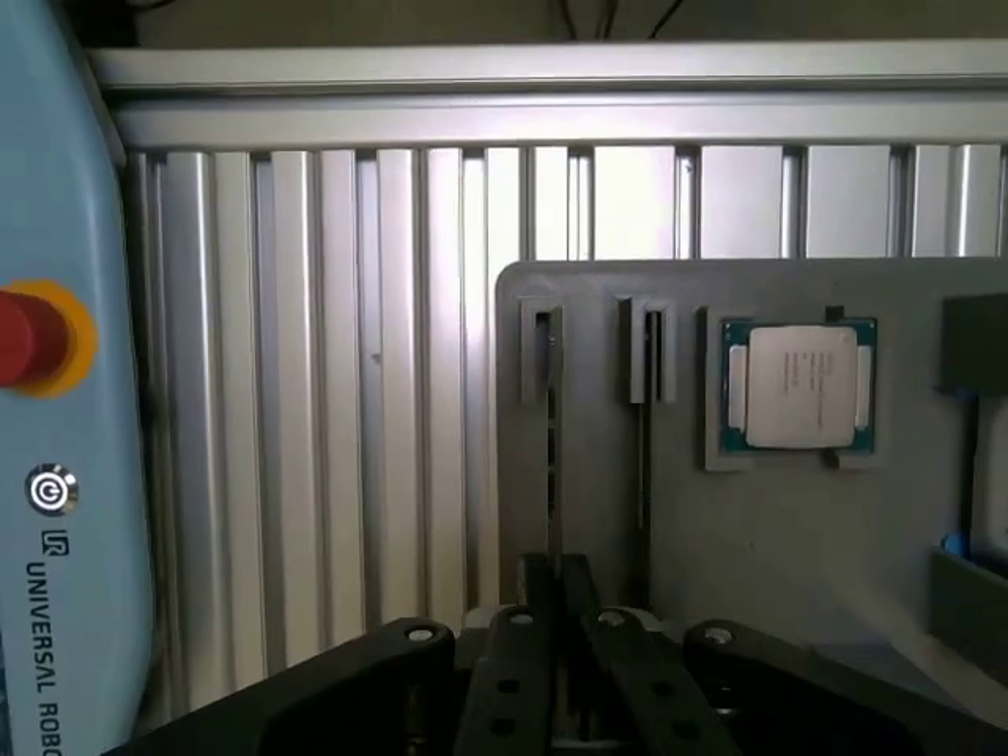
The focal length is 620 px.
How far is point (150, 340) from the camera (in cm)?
23.8
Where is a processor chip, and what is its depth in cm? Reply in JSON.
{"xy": [799, 381], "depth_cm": 21.0}
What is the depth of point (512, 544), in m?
0.23
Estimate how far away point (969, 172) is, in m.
0.23
